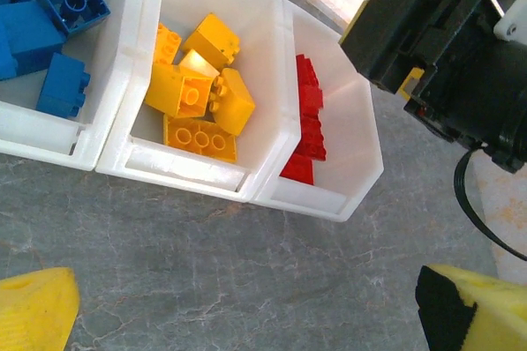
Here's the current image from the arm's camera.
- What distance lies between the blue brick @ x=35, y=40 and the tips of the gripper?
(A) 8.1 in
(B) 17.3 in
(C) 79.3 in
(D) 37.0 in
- A
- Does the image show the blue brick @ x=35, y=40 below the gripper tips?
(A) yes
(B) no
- B
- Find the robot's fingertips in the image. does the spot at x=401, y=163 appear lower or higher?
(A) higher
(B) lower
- A
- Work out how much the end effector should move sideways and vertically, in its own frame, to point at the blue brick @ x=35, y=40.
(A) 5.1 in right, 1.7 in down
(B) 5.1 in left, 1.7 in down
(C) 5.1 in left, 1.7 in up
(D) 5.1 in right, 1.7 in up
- C
